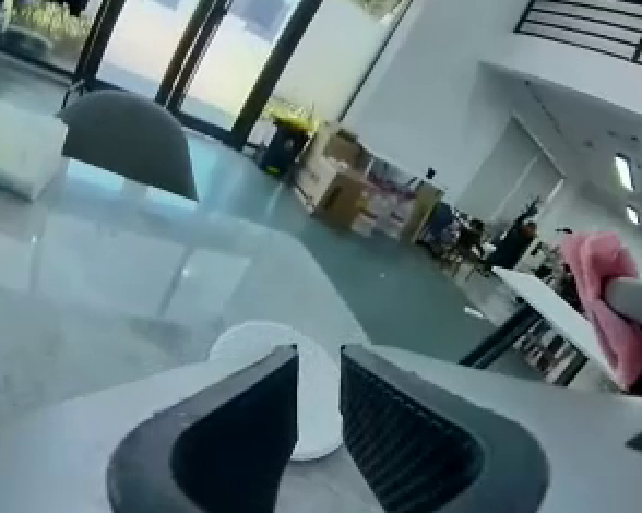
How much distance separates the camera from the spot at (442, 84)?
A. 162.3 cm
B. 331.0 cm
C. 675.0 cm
B
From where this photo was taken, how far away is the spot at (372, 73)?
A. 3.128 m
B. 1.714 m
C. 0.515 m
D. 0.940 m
A
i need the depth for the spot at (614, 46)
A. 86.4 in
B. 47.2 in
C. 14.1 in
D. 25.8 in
A
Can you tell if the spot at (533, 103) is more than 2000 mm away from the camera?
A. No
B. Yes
B
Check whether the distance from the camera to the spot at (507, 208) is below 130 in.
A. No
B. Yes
A
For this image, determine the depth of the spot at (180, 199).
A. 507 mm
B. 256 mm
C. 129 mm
A
